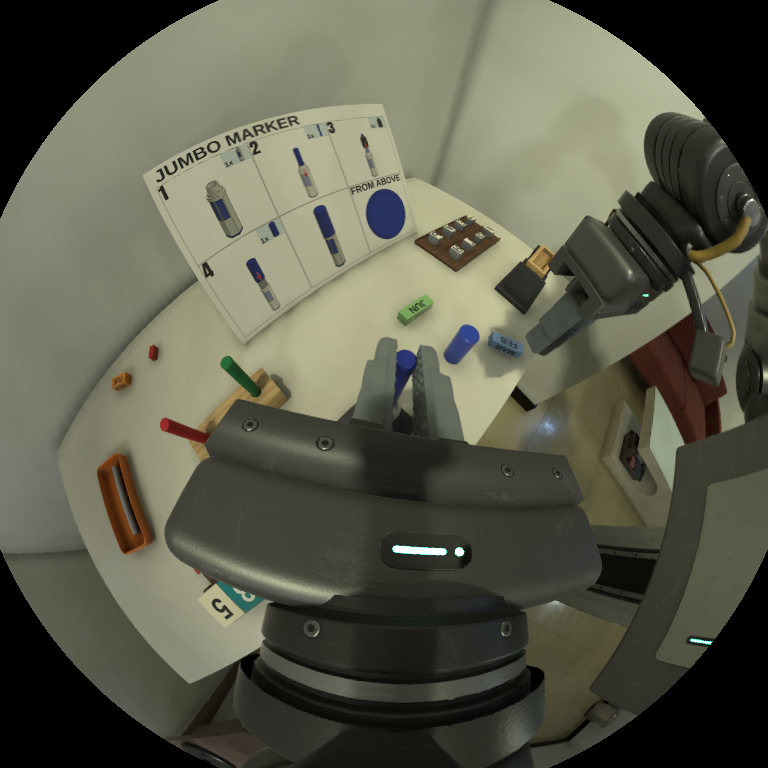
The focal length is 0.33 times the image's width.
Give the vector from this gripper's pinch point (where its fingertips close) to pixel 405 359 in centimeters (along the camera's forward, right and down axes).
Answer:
(-1.0, -0.1, 0.3)

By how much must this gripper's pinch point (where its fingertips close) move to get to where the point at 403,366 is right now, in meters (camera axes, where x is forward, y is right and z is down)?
(-0.012, -0.002, 0.007)

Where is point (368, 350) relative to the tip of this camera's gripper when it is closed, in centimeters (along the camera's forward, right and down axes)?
(21.2, -3.5, -3.2)

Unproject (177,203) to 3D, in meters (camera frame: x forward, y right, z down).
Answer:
(0.178, -0.256, -0.224)

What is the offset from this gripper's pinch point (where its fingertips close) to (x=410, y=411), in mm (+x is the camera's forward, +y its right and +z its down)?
(187, 23, 54)

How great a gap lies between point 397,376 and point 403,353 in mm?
15

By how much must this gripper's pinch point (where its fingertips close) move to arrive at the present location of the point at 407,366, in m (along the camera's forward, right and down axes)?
(-0.012, 0.000, 0.007)

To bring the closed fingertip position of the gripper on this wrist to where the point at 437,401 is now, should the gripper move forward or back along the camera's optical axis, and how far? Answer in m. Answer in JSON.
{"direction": "back", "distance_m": 0.048}

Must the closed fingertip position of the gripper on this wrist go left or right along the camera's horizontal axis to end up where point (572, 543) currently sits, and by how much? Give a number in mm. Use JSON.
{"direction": "right", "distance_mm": 36}

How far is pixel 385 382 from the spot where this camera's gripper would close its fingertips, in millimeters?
49

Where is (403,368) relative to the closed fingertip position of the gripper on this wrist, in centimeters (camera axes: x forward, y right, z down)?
(-1.2, -0.2, 0.8)

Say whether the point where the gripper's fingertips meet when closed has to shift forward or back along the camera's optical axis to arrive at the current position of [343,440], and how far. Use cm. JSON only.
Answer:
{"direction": "back", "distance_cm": 8.9}

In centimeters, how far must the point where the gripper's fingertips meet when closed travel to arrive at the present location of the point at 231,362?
16.2

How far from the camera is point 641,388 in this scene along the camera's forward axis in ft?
4.83

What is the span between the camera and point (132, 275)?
0.829 ft

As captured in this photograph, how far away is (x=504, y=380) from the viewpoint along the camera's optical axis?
37.4 cm

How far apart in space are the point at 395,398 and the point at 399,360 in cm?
5.4

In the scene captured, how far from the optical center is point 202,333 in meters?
0.34

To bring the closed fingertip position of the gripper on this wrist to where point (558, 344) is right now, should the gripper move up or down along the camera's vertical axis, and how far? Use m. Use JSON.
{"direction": "up", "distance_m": 0.019}
